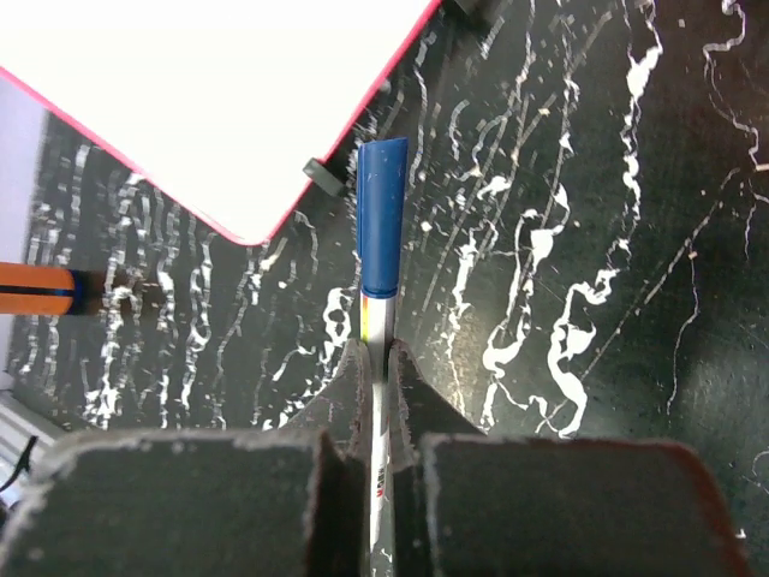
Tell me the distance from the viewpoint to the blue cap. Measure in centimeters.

11.5 centimetres

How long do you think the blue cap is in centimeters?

4.2 centimetres

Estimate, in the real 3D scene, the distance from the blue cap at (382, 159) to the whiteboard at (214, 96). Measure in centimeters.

27.3 centimetres

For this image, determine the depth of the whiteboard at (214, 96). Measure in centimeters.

33.4 centimetres

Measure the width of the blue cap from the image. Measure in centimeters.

1.2 centimetres

